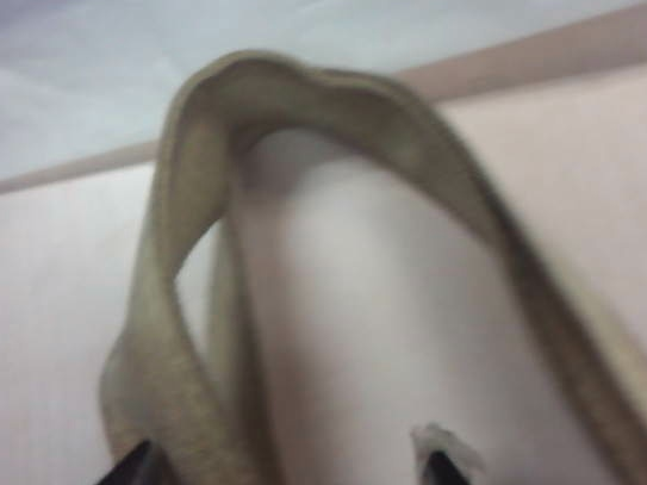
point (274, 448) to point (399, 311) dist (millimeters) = 49
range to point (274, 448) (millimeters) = 145
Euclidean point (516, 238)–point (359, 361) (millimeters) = 54
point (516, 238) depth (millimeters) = 146
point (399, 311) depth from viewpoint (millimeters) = 148
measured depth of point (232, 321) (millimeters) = 153
